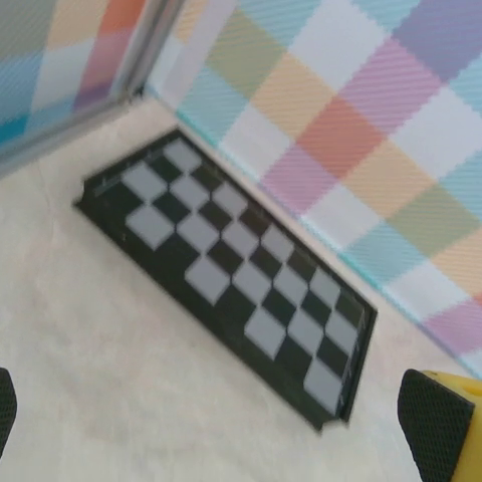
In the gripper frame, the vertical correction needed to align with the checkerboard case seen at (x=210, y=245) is 5 in down.
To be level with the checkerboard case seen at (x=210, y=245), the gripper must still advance 12 in.
